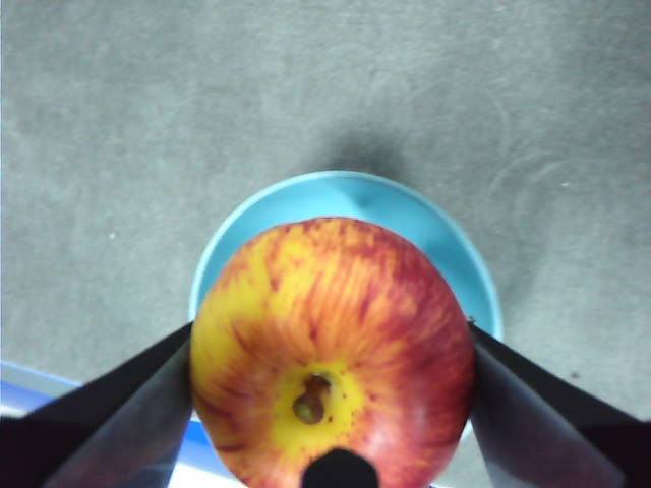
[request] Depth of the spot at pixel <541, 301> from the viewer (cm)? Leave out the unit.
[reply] 21.0
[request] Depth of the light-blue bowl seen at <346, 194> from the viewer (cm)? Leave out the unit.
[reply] 18.9
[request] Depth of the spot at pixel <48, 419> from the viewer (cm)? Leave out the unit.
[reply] 6.9
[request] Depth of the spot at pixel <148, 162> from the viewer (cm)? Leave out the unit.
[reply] 24.9
